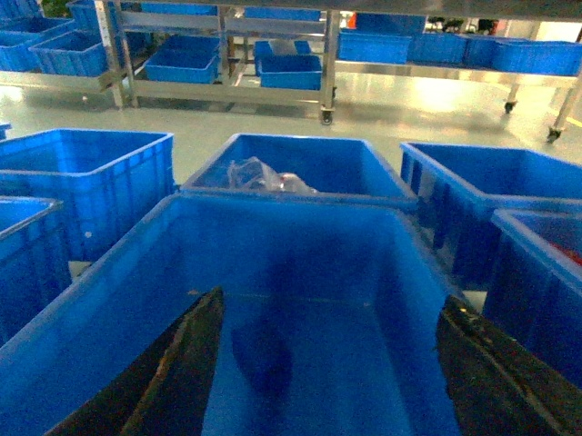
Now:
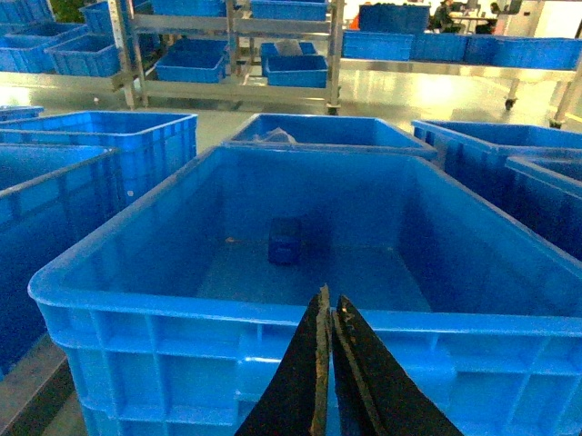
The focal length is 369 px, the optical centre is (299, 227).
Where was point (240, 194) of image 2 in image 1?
[201, 246]
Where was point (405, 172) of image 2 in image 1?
[380, 227]
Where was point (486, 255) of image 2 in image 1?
hidden
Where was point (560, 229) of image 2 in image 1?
[547, 309]
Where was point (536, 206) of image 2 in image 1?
[523, 275]
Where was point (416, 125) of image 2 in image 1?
[405, 150]
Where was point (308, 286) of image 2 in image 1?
[267, 357]
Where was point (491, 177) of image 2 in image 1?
[477, 228]
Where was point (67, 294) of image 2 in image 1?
out of view
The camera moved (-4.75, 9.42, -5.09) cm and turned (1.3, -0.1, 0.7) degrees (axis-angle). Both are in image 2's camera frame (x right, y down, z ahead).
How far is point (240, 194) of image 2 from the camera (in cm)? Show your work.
Match in image 1: (201, 246)
Lens distortion: small
Corrected for the turn = (201, 246) rotated by (-1.3, 0.1, -0.7) degrees = (202, 256)
Shift in y = 256 - 194 = 62 px
Pixels from centre = 256 - 227 = 29 px
Depth = (focal length * move down - pixels from centre * move ahead) / shift = (369 * 9.42 - 29 * (-5.09)) / 62 = (3475.98 - (-147.61)) / 62 = 3623.59 / 62 = 58.4 cm
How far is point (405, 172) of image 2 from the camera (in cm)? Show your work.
Match in image 1: (380, 227)
Lens distortion: small
Corrected for the turn = (380, 227) rotated by (-1.3, 0.1, -0.7) degrees = (381, 234)
Shift in y = 234 - 172 = 62 px
Pixels from centre = 234 - 227 = 7 px
Depth = (focal length * move down - pixels from centre * move ahead) / shift = (369 * 9.42 - 7 * (-5.09)) / 62 = (3475.98 - (-35.63)) / 62 = 3511.61 / 62 = 56.6 cm
